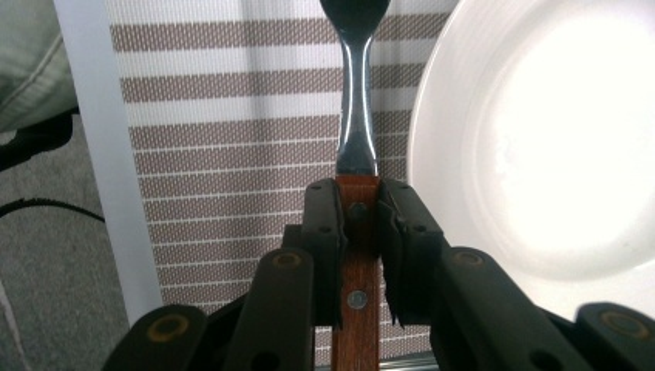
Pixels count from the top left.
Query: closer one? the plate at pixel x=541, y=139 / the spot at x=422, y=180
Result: The spot at x=422, y=180 sits closer.
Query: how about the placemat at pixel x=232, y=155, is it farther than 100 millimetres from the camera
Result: Yes.
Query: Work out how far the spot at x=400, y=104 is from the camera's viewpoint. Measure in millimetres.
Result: The spot at x=400, y=104 sits about 173 millimetres away.
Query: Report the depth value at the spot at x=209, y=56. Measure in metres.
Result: 0.157 metres.
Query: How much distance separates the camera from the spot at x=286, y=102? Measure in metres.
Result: Estimated at 0.167 metres.
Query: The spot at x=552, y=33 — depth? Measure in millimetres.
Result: It's roughly 162 millimetres from the lens.
